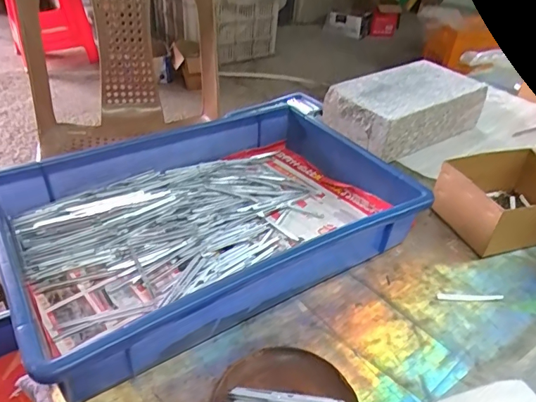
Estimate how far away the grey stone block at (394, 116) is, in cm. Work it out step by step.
Endpoints: (333, 128), (487, 85)
Physical size ≈ 26.8 cm
Size in the image = sqrt((487 - 333)^2 + (128 - 85)^2) = 160 px
Focal length ≈ 450 px
Distance = focal length * physical size / size in the image = 450 * 26.8 / 160 = 75.4 cm
